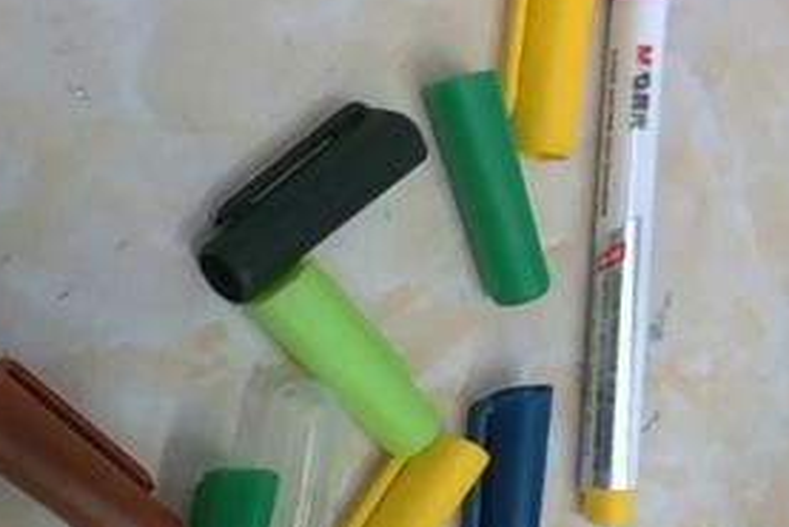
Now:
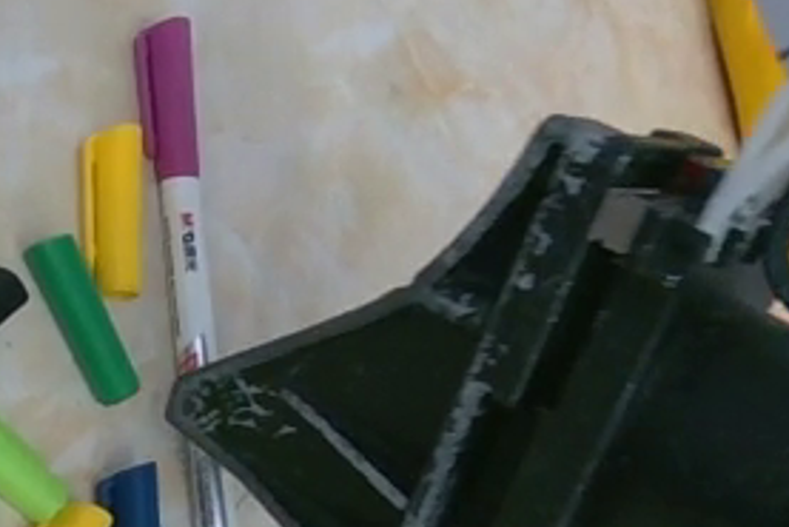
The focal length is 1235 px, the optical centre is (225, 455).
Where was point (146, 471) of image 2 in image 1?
[540, 395]
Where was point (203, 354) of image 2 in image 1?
[634, 244]
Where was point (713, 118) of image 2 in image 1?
out of view
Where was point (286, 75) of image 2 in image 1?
out of view
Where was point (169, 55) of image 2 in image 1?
out of view
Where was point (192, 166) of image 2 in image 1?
out of view
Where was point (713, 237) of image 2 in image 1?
moved
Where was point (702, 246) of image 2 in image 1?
moved
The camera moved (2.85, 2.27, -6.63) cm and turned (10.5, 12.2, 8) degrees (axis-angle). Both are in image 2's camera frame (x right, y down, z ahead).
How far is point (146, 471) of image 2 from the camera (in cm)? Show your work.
Same point in image 1: (540, 395)
Lens distortion: small
Without the rotation = (540, 395) rotated by (-10.5, -12.2, -8) degrees = (276, 597)
Disparity in x = 276 − 146 = 130 px
Pixels from centre = 276 − 225 = 51 px
Depth = (focal length × move right − pixels from centre × move ahead) ÷ disparity = (1235 × 2.85 − 51 × (-6.63)) ÷ 130 = (3519.75 − (-338.13)) ÷ 130 = 3857.88 ÷ 130 = 29.7 cm
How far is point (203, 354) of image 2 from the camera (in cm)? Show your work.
Same point in image 1: (634, 244)
Lens distortion: small
Without the rotation = (634, 244) rotated by (-10.5, -12.2, -8) degrees = (338, 443)
Disparity in x = 338 − 203 = 135 px
Pixels from centre = 338 − 225 = 113 px
Depth = (focal length × move right − pixels from centre × move ahead) ÷ disparity = (1235 × 2.85 − 113 × (-6.63)) ÷ 135 = (3519.75 − (-749.19)) ÷ 135 = 4268.94 ÷ 135 = 31.6 cm
